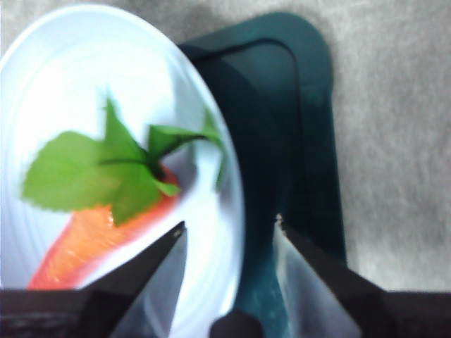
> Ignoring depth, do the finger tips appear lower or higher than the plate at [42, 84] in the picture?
The finger tips are lower in the picture.
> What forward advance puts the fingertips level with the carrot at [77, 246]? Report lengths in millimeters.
About 29mm along the axis.
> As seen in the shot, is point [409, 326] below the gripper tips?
Yes.
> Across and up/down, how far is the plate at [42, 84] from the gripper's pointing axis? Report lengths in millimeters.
It's 113mm to the left and 50mm up in the gripper's frame.
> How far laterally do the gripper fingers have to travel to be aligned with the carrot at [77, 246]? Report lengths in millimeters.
77mm to the left, approximately.
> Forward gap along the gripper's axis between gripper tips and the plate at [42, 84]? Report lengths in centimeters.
Estimated 9.1cm.
